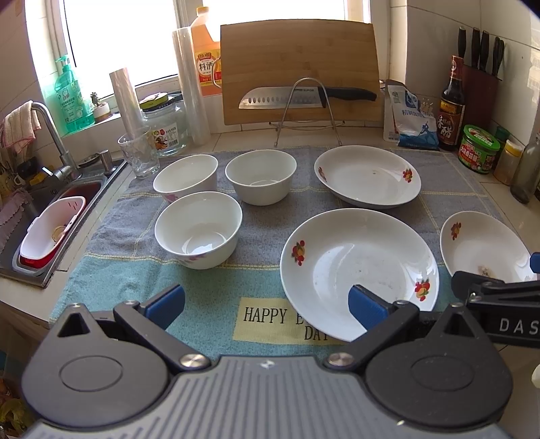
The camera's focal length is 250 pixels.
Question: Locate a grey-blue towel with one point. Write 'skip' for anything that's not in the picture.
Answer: (142, 284)

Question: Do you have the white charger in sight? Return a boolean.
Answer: false

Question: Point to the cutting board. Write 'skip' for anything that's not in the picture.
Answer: (299, 71)

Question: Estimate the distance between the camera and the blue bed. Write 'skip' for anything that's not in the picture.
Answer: skip

